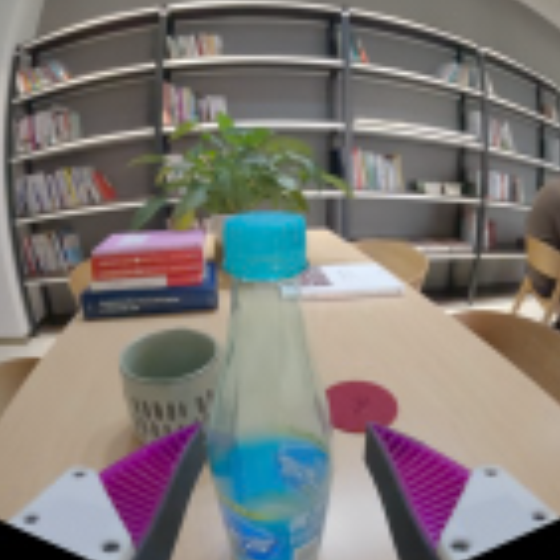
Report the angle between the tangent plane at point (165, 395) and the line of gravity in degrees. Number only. 1
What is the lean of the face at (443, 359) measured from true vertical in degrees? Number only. 90
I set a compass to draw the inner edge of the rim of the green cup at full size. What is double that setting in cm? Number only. 9
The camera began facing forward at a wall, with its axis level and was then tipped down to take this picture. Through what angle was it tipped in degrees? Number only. 19
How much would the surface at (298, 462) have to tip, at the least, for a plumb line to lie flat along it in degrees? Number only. 10
